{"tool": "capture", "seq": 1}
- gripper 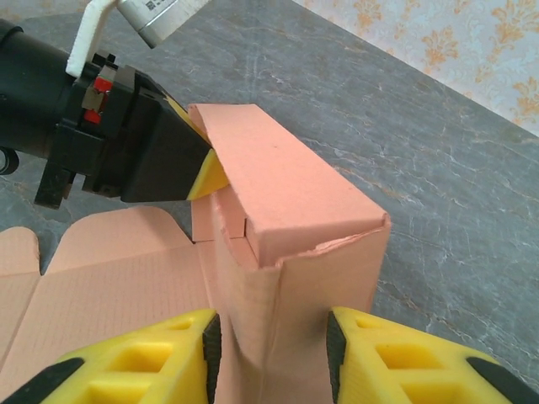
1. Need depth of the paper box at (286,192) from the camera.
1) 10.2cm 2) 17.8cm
1) 10.2cm
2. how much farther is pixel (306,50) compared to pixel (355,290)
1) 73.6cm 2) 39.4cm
2) 39.4cm
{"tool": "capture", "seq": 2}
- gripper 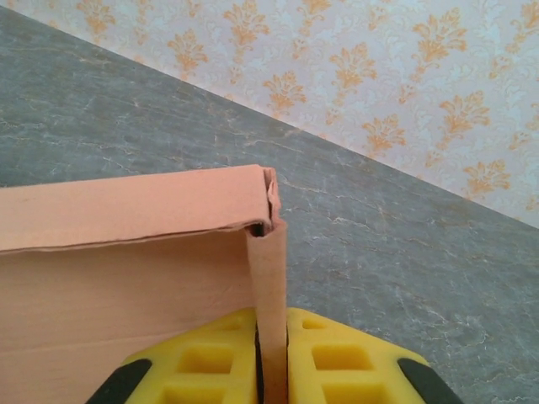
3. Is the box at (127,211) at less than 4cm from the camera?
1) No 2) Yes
1) No
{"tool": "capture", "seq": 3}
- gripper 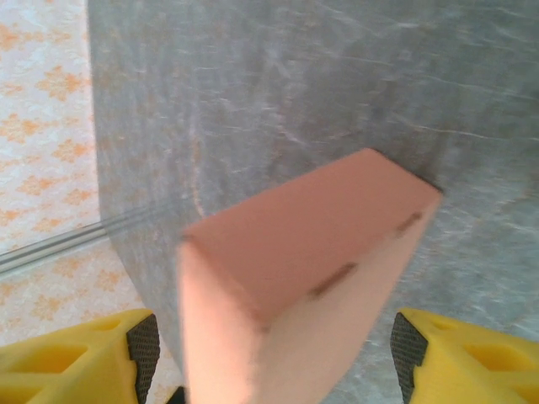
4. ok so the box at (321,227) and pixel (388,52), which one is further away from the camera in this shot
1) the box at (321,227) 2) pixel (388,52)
2) pixel (388,52)
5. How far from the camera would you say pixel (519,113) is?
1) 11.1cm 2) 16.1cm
1) 11.1cm
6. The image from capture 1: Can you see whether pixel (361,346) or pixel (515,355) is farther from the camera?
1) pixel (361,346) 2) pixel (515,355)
2) pixel (515,355)
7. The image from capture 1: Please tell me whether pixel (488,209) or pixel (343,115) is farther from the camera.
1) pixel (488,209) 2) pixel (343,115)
2) pixel (343,115)
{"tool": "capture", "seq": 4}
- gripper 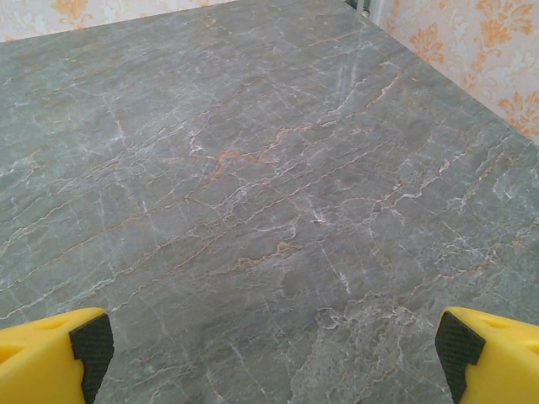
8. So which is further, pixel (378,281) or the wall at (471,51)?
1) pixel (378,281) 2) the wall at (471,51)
2) the wall at (471,51)
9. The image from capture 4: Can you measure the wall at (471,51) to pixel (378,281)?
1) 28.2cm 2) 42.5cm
1) 28.2cm
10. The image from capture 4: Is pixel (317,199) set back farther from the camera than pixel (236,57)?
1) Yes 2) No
2) No
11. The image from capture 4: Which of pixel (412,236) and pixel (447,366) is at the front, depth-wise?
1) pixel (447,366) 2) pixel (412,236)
1) pixel (447,366)
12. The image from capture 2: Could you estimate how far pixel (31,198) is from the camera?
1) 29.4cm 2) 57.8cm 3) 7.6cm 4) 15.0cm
3) 7.6cm
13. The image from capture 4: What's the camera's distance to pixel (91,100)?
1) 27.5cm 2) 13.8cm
1) 27.5cm
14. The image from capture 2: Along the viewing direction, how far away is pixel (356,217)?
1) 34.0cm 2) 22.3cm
1) 34.0cm
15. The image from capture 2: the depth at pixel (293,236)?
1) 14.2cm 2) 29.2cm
2) 29.2cm
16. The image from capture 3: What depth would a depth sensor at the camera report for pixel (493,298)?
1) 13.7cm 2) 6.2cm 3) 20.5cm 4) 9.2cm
1) 13.7cm
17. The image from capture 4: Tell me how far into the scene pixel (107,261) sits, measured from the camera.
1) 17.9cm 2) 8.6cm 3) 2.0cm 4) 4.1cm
1) 17.9cm
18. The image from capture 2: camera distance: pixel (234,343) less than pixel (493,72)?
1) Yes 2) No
1) Yes
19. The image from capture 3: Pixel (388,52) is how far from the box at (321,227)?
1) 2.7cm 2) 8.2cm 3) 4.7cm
2) 8.2cm
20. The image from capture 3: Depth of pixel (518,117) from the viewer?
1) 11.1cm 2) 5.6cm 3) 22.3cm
1) 11.1cm
